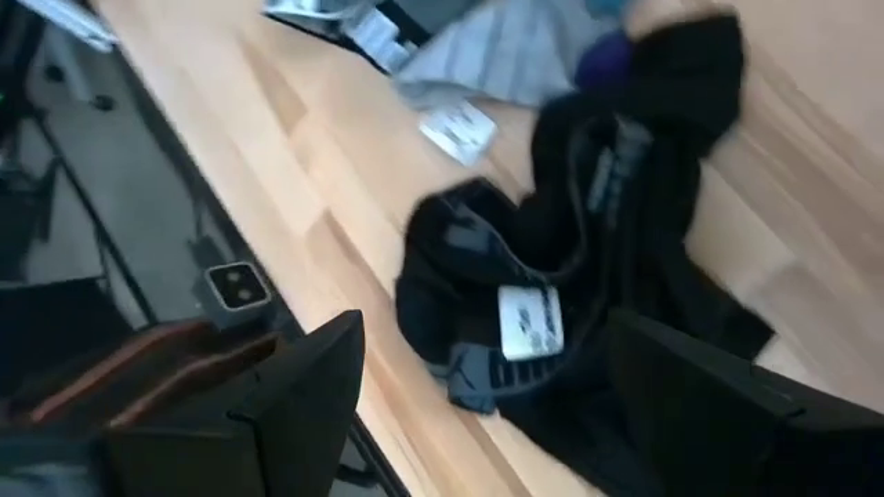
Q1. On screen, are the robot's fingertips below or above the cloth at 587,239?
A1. In the 2D image, the robot's fingertips are below the cloth at 587,239.

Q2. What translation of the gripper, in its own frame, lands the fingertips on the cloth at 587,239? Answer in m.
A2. In the end effector's own frame, reaching the cloth at 587,239 takes a move of 0.059 m to the right, 0.021 m down and 0.121 m forward.

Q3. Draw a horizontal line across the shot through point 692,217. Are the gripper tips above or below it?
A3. The gripper tips appear below point 692,217 in the shot.

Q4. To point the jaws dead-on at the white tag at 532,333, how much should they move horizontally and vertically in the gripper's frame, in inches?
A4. It's 1.4 in to the right and 3.1 in down.

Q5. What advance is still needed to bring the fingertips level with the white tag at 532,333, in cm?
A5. 12.4 cm more.

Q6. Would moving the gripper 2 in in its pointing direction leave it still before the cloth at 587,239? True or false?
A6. true

